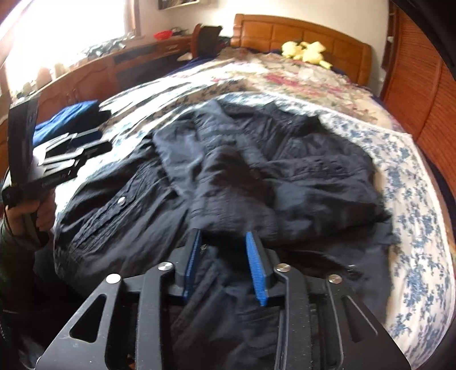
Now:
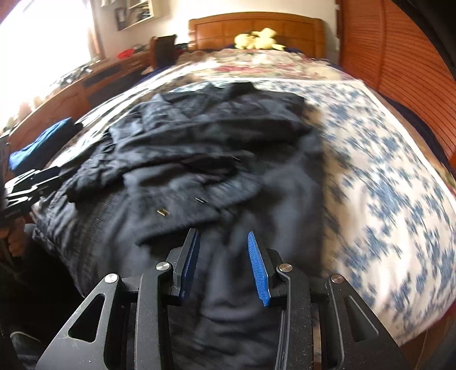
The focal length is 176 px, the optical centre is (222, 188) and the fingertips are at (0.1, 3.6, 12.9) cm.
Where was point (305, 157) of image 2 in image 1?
[380, 250]
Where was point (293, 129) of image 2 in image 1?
[375, 213]
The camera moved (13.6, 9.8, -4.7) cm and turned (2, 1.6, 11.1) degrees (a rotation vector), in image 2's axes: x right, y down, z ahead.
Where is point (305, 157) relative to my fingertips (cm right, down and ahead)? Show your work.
Match in image 1: (380, 250)
Lens distortion: too large to triangulate
Depth by eye ≈ 21.9 cm
Right of the camera ≈ 11.4 cm
Down from the camera ≈ -4.3 cm
From the fingertips = (right, down, depth) - fingertips = (11.4, -4.3, 21.9) - (0.1, 3.6, 12.9) = (11.3, -7.9, 9.0) cm
Would the fingertips close on that exact spot? no
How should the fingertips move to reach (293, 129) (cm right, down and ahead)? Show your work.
Match in image 1: (375, 213)
Lens distortion: too large to triangulate
Depth by eye ≈ 26.1 cm
Right of the camera ≈ 11.8 cm
Down from the camera ≈ -9.8 cm
From the fingertips = (right, down, depth) - fingertips = (11.8, -9.8, 26.1) - (0.1, 3.6, 12.9) = (11.7, -13.4, 13.2) cm
Would the fingertips close on that exact spot? no
